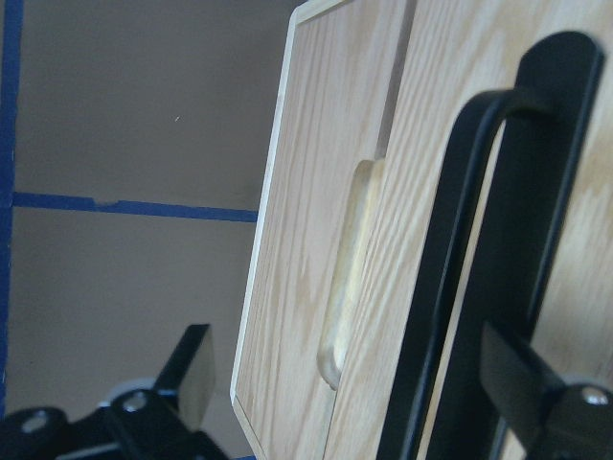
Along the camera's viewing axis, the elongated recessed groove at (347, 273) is 9.7 inches out.
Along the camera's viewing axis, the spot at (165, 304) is 14.3 inches out.
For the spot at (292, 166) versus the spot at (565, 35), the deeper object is the spot at (292, 166).
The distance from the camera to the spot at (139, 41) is 12.4 inches.
